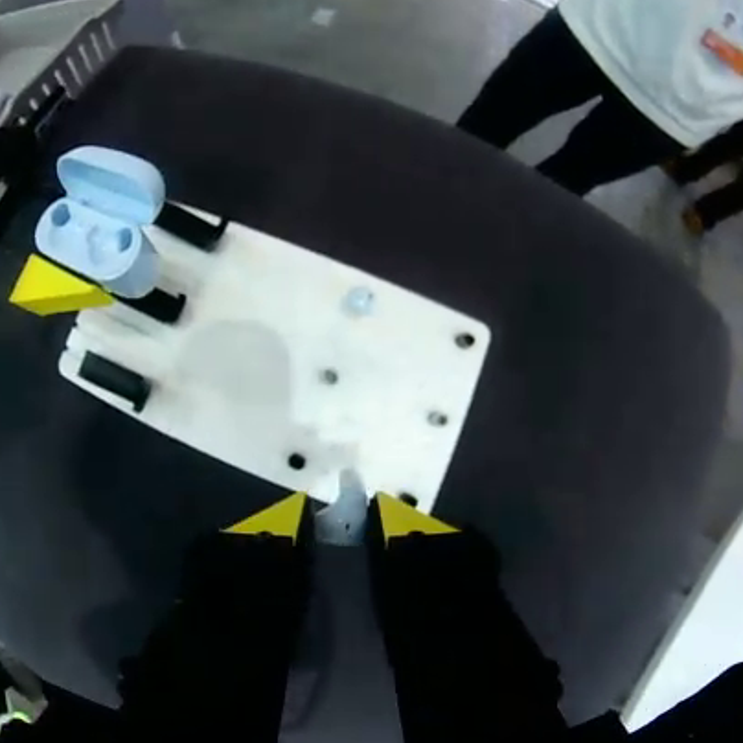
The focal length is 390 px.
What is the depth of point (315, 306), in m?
0.265
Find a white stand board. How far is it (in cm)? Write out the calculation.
Pixel: (293, 355)
Endpoints: (235, 463), (315, 254)
Size in pixels = √((315 - 235)² + (463 - 254)²) = 224 px
True size ≈ 15.6 cm
Depth = focal length × true size / size in pixels = 390 × 15.6 / 224 = 27.2 cm
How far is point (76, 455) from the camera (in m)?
0.234
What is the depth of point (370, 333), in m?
0.266
